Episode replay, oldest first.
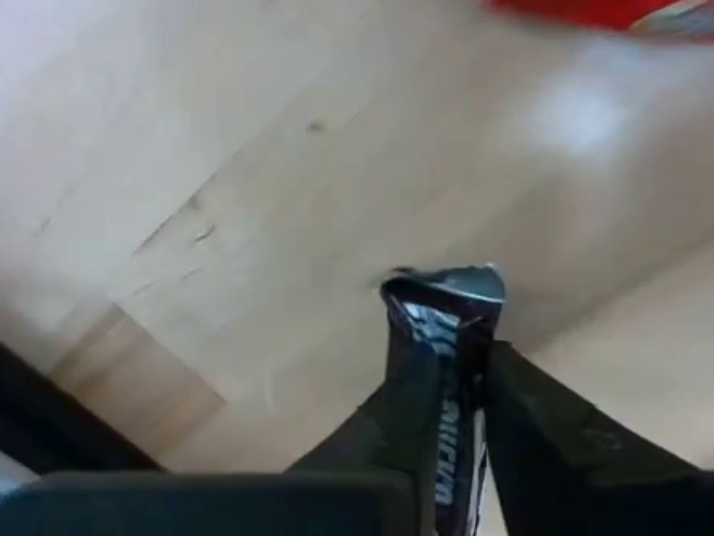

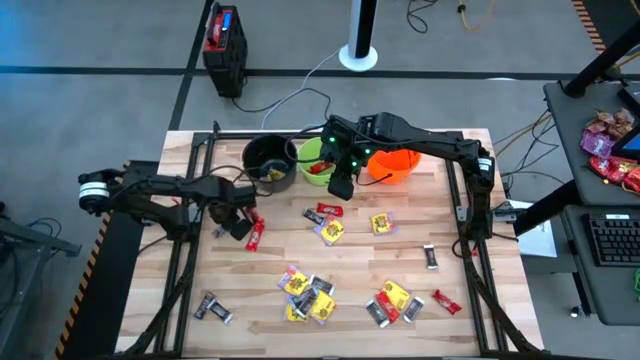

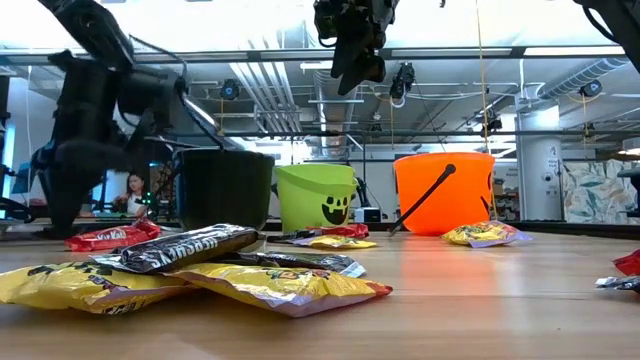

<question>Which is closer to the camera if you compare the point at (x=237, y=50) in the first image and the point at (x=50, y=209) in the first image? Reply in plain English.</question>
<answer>Going with the point at (x=237, y=50) in the first image.</answer>
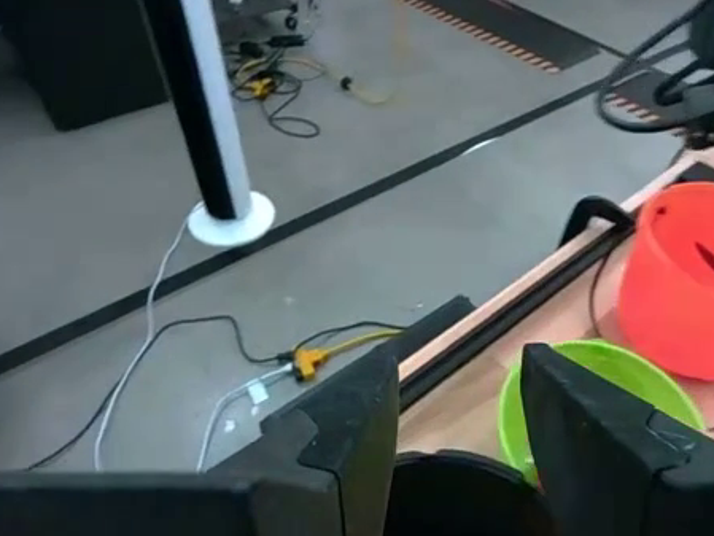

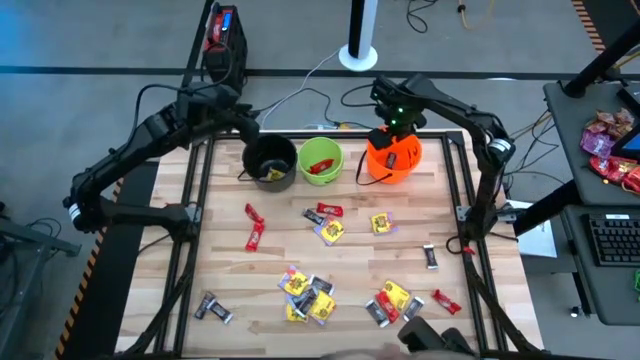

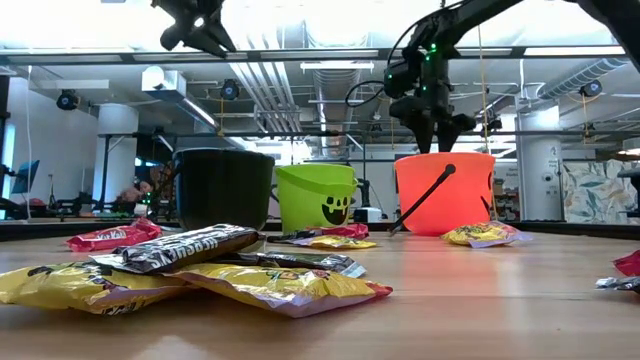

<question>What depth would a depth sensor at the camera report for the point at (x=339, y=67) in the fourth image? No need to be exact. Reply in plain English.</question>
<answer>2769 mm from the camera.</answer>
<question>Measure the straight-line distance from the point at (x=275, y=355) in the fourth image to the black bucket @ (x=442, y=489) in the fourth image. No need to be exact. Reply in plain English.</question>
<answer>Looks like 1246 mm.</answer>
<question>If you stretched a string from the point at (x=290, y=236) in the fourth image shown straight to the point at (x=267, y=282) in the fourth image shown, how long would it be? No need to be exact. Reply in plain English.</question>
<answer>They're about 228 mm apart.</answer>
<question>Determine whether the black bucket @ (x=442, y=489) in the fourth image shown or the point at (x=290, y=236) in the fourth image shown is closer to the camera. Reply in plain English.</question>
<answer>That's the black bucket @ (x=442, y=489) in the fourth image shown.</answer>
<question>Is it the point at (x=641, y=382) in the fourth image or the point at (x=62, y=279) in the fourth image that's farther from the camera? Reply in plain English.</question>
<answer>Probably the point at (x=62, y=279) in the fourth image.</answer>
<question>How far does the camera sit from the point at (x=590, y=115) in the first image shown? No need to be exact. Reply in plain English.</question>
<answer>The point at (x=590, y=115) in the first image shown sits about 100 mm away.</answer>
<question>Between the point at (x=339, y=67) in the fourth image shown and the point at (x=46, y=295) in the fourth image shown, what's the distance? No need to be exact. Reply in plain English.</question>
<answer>That's roughly 1782 mm.</answer>
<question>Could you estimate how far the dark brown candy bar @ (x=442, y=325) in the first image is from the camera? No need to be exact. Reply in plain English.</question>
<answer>Estimated at 103 mm.</answer>
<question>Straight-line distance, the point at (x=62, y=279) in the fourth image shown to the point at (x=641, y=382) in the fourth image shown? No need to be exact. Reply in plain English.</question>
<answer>Straight line: 1834 mm.</answer>
